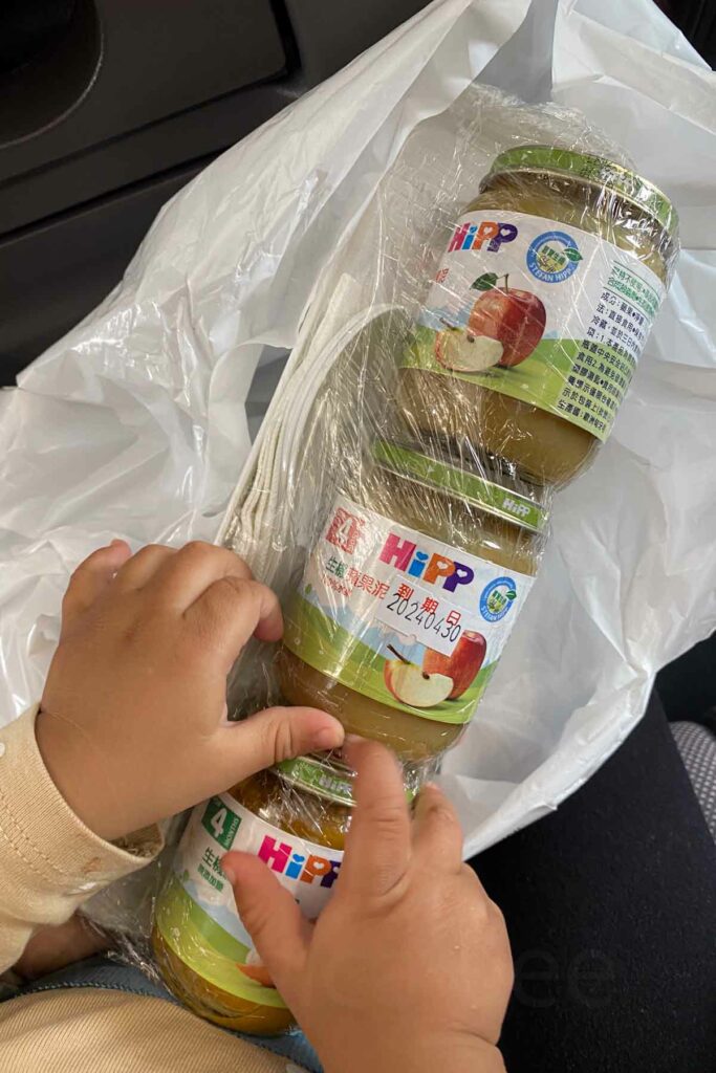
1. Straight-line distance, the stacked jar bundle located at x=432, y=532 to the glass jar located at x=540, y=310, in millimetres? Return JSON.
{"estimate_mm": 62}
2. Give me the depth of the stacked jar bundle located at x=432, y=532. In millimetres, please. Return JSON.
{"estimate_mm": 337}
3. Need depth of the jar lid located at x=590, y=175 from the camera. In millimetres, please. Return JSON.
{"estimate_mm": 336}
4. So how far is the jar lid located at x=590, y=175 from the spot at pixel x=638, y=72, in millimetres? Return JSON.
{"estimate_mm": 63}
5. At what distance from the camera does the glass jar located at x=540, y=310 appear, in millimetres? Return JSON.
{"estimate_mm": 332}
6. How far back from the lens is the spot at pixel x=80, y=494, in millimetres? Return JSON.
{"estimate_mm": 403}
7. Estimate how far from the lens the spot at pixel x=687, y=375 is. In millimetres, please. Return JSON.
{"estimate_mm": 406}
